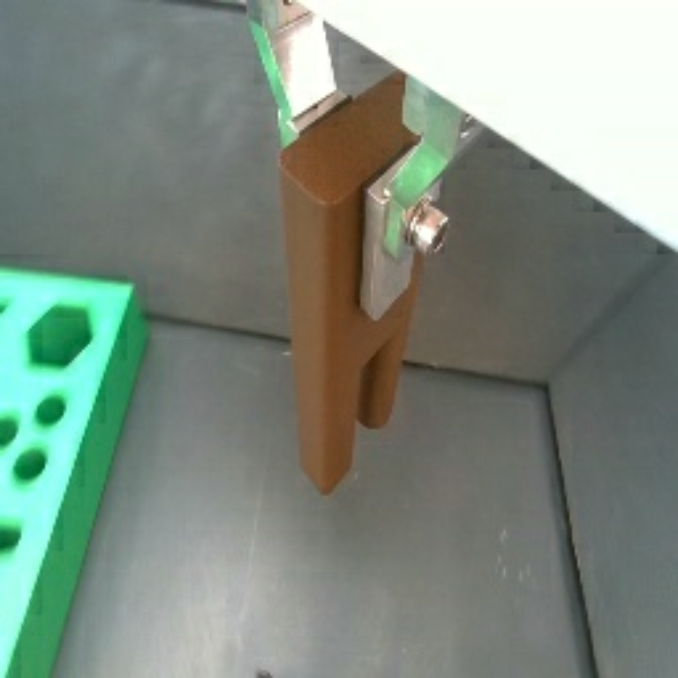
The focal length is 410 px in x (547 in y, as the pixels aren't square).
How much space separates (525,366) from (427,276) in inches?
4.43

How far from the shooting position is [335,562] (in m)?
0.31

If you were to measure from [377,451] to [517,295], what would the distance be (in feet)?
0.54

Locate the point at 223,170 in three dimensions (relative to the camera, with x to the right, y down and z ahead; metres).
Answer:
(-0.095, -0.112, 0.366)

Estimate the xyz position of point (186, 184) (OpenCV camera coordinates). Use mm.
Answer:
(-130, -104, 370)

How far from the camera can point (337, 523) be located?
1.068 ft

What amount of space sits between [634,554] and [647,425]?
7.5 cm

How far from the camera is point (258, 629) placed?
29.0 centimetres

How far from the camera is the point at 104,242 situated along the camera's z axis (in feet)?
1.26

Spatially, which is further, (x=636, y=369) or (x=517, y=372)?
(x=517, y=372)

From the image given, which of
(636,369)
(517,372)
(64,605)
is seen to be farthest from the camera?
(517,372)

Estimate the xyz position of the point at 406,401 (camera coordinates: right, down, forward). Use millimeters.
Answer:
(69, 43, 377)

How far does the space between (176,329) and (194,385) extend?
52 millimetres

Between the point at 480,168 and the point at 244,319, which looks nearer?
the point at 480,168

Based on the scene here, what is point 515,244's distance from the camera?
14.21 inches

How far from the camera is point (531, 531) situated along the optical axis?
331mm

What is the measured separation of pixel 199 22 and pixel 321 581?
1.164ft

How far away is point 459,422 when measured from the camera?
371mm

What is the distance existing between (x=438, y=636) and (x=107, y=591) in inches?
9.41

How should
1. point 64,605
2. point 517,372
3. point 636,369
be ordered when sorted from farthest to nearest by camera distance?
point 517,372 > point 636,369 > point 64,605

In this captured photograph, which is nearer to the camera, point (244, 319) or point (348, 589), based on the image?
point (348, 589)

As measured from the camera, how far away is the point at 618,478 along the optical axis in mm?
316

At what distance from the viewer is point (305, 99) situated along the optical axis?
135 millimetres
